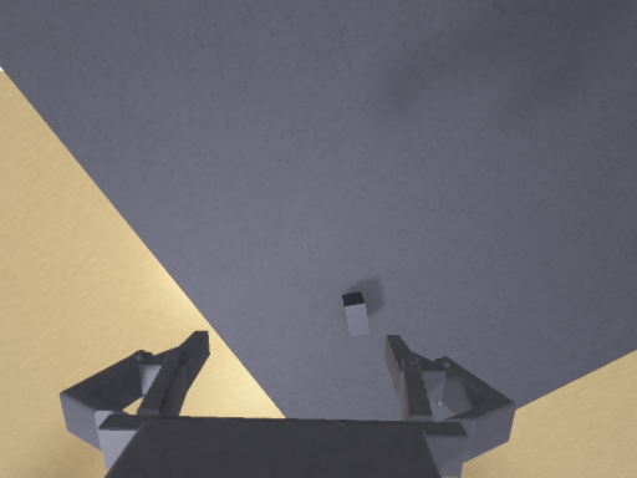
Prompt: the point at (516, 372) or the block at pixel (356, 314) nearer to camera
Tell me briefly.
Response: The block at pixel (356, 314), it seems.

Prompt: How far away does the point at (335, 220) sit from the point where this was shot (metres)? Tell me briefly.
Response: Roughly 0.319m from the viewpoint.

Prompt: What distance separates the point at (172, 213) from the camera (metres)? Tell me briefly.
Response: Around 0.313m.

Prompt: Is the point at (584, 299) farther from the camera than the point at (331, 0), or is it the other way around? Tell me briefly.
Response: My answer is the point at (584, 299).

